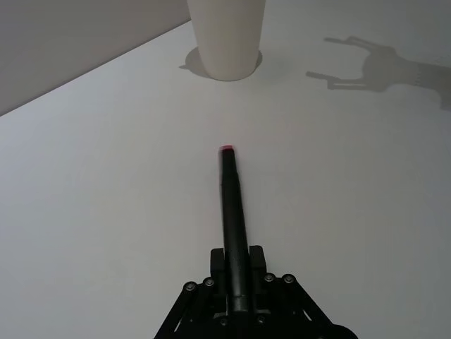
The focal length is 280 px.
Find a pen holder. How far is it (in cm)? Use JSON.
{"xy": [225, 38], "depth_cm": 26.9}
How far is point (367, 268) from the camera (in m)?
0.18
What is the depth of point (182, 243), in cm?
19.7
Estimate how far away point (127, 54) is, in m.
0.36
